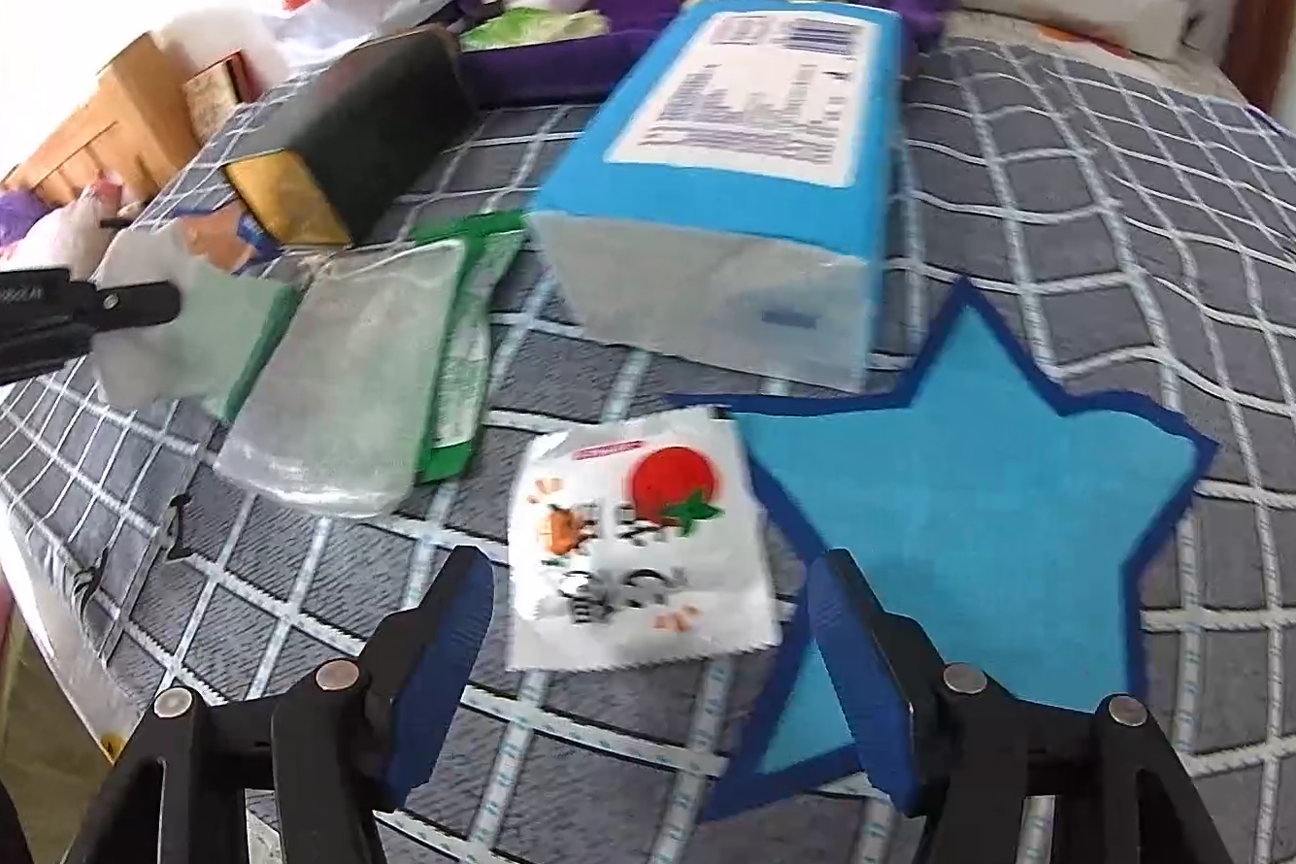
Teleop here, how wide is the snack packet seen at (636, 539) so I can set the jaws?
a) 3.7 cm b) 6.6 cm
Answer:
b
